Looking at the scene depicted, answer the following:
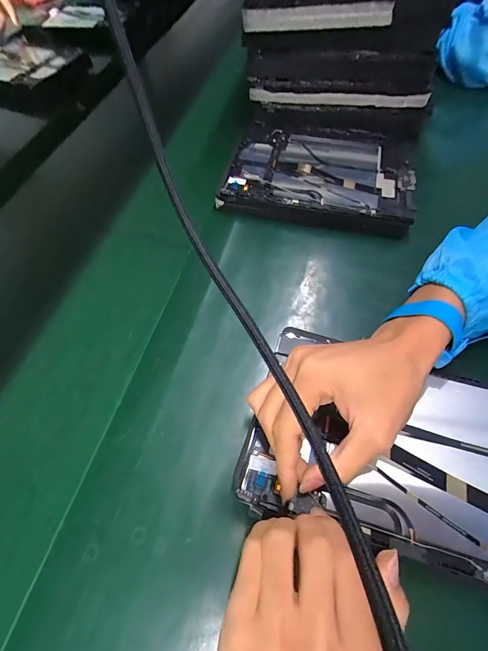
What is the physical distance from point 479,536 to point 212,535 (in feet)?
0.645

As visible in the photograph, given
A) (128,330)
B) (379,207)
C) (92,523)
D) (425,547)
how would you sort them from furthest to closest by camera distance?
(379,207)
(128,330)
(92,523)
(425,547)

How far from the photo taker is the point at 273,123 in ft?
1.592

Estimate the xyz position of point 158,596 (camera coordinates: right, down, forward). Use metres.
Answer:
(-0.063, 0.200, 0.241)

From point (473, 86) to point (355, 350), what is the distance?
1.938ft

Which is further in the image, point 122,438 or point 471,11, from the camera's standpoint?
point 471,11

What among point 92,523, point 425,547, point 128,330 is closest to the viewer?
point 425,547

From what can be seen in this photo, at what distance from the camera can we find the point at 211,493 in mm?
276

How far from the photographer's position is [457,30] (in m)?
0.506

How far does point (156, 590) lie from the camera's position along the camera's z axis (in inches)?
9.56

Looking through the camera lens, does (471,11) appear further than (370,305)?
Yes

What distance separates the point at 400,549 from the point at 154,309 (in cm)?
30.2

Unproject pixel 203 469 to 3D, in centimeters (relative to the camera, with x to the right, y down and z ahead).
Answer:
(-3.6, 12.6, 28.7)

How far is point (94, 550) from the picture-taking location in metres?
0.254

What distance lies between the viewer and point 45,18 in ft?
2.428

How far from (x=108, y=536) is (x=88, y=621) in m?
0.052

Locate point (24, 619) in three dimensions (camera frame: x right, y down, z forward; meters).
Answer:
(-0.159, 0.214, 0.237)

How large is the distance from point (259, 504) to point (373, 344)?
0.151 metres

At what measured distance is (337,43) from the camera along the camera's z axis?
40.6 centimetres

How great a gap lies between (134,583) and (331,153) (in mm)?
571

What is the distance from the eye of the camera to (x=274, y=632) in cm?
16.1

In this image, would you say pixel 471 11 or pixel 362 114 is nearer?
pixel 362 114

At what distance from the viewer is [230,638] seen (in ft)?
0.571
